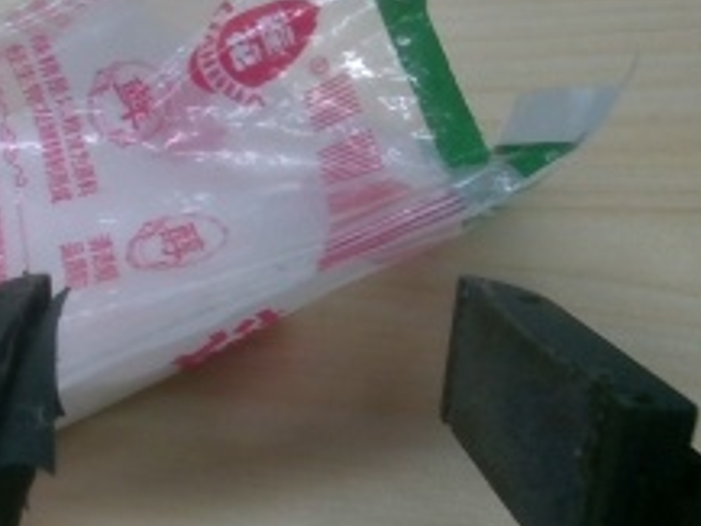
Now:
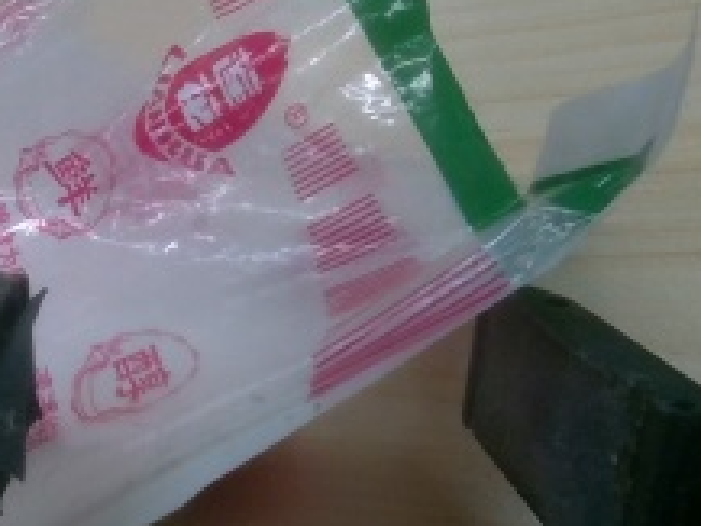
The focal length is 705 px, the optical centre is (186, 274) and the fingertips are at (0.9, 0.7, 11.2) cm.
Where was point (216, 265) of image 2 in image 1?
[244, 173]
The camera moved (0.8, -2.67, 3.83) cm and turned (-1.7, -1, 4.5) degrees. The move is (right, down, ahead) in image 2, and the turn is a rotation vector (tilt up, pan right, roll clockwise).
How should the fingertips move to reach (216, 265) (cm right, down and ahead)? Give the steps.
Match in image 1: (244, 173)
Lens distortion: small
With the camera's turn undone = (244, 173) rotated by (1.7, 1, -4.5) degrees = (248, 147)
Parallax in y = 147 - 265 = -118 px
Pixels from centre = 147 - 274 = -127 px
Depth = (focal length × move down - pixels from centre × move ahead) / parallax = (705 × (-2.67) - (-127) × 3.83) / (-118) = (-1882.35 - (-486.41)) / (-118) = -1395.94 / (-118) = 11.8 cm
Right of the camera = (x - centre x) × depth / focal length = (216 - 186) × 11.8 / 705 = 0.5 cm
Down from the camera = (y - centre y) × depth / focal length = (265 - 274) × 11.8 / 705 = -0.2 cm
From the fingertips = (right, down, depth) - fingertips = (0.5, -0.2, 11.8) - (0.9, 0.7, 11.2) = (-0.4, -0.9, 0.6) cm
Would closing now pinch that exact spot? maybe
